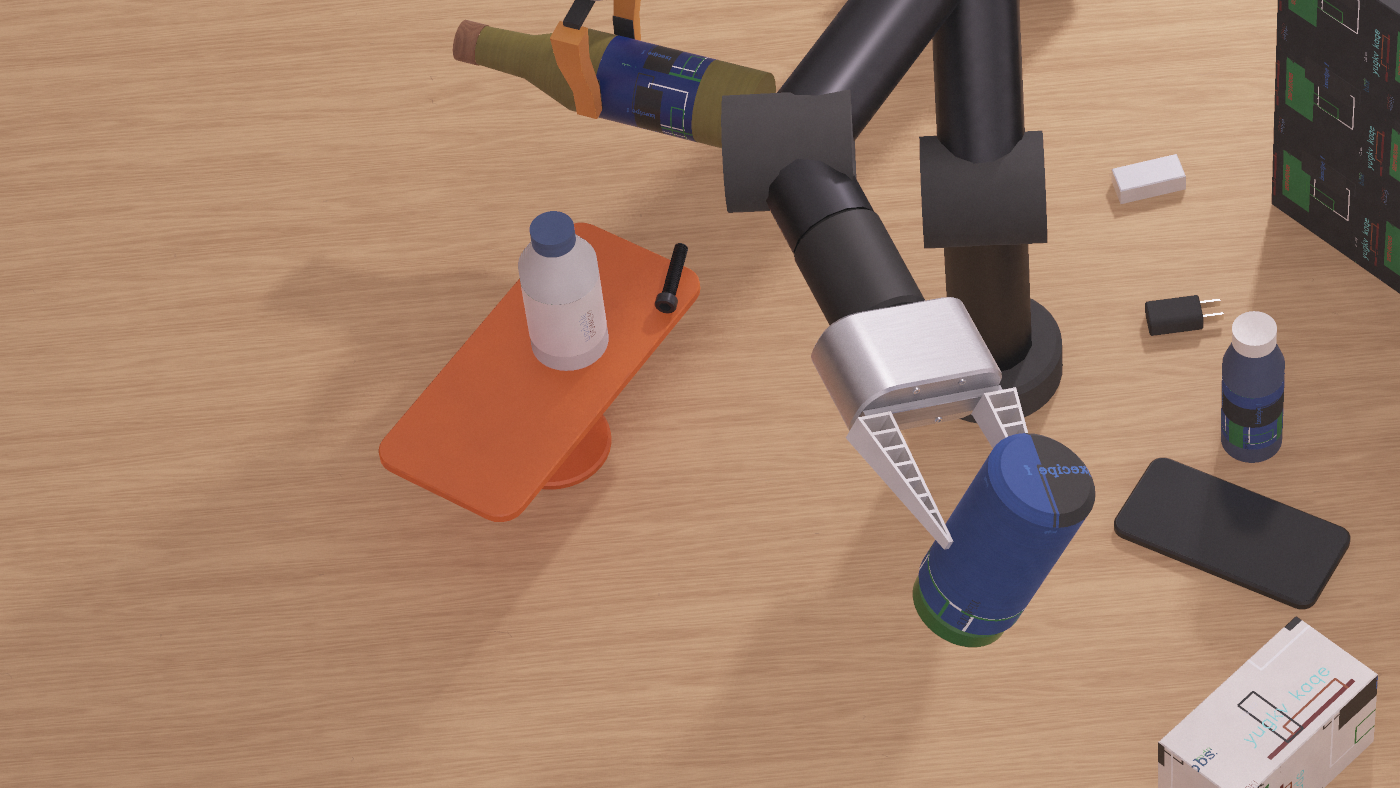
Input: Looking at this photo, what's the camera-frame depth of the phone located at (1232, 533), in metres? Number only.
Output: 3.05
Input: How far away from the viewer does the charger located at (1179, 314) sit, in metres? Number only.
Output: 3.16
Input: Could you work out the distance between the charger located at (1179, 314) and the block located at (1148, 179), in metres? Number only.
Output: 0.13
